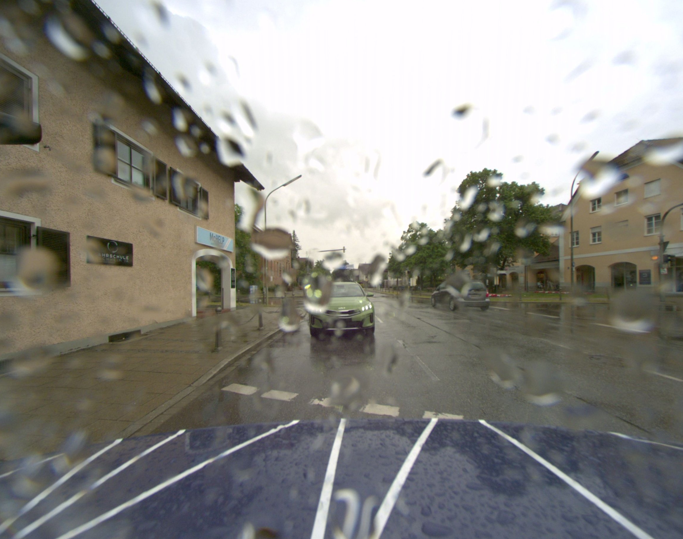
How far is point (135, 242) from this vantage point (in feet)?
24.4

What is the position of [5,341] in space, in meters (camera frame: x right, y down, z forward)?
(-5.60, 1.21, 4.50)

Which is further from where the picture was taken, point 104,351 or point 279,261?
point 279,261

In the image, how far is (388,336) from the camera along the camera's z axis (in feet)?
25.6

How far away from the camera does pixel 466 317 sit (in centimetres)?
1165

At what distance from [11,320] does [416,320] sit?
10724mm

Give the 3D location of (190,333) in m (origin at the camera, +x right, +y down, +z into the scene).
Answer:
(-5.32, 2.27, 9.47)

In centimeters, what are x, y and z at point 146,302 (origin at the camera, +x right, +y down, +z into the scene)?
(-555, 96, 772)

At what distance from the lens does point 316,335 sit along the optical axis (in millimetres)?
6858

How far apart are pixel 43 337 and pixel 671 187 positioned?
1391 inches

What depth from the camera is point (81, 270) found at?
593 cm

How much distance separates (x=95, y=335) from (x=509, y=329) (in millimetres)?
11381

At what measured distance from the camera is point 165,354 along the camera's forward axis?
5.93 meters

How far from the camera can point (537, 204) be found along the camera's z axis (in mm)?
28616

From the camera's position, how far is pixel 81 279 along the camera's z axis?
5933 mm

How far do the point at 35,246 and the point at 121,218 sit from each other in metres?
2.11

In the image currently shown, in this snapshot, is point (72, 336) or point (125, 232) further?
point (125, 232)

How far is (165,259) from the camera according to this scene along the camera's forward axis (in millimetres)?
8545

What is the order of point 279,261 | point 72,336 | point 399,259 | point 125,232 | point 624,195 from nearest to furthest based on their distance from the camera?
point 72,336 < point 125,232 < point 624,195 < point 279,261 < point 399,259

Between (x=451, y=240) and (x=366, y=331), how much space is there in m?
26.4

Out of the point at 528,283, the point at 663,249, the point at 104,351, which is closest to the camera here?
the point at 104,351

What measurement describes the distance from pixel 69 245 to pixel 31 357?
2.25m
